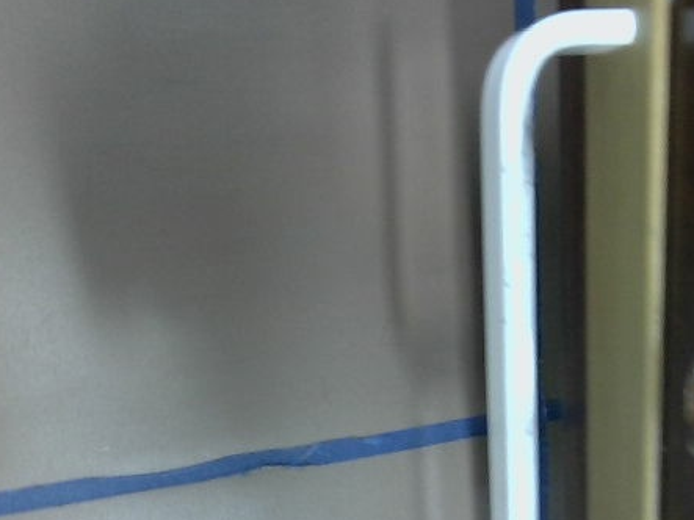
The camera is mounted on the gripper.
the point at (480, 293) compared to the point at (126, 61), nearer:
The point at (126, 61).
the point at (182, 226) depth value:
28.7 centimetres.
camera range to the point at (332, 72):
29.4 centimetres.
the point at (408, 158) range from camera:
30.8 centimetres.
Distance (the point at (480, 293), the point at (207, 144)):
13.3 centimetres.
camera depth of the point at (207, 144):
28.5 centimetres.
the point at (408, 158) to the point at (182, 226) straight line:
9.5 centimetres.
